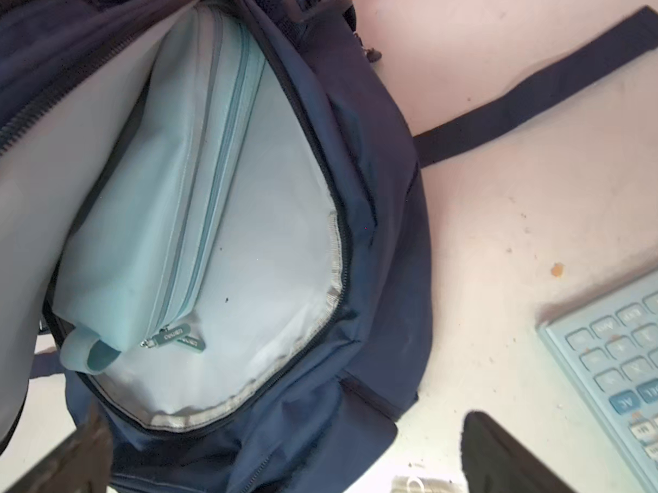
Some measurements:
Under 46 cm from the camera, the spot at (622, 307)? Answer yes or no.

Yes

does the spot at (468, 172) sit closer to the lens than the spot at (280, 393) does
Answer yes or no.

No

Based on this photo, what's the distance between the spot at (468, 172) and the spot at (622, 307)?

11.3 cm

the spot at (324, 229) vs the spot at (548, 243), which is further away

The spot at (548, 243)

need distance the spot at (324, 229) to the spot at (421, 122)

14.0 cm

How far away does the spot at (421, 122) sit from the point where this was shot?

28.4 cm

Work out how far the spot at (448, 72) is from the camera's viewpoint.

28.3 cm

